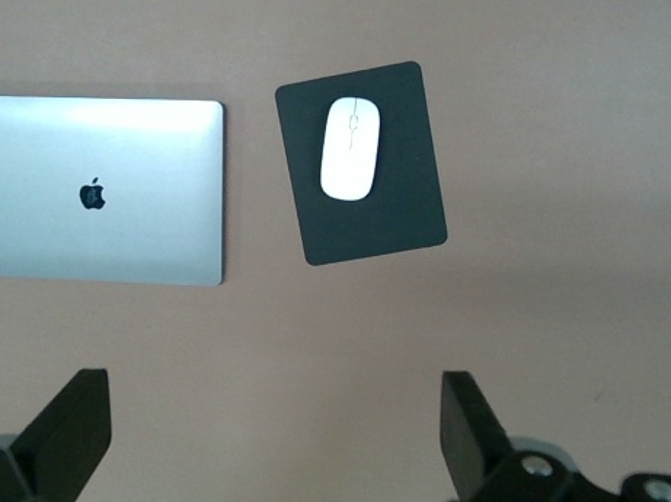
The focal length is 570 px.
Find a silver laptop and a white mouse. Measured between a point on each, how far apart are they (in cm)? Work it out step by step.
Silver laptop: at (90, 188), depth ≈ 64.3 cm
White mouse: at (352, 128), depth ≈ 60.5 cm
Offset across the image ≈ 30.3 cm
Depth offset = 64.3 - 60.5 = 3.8 cm
Straight-line distance = √(offset across the image² + depth offset²) = √(30.3² + 3.8²) = 30.5 cm
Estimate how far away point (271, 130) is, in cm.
63.5
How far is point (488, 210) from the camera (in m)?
0.635
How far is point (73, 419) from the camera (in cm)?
12.8
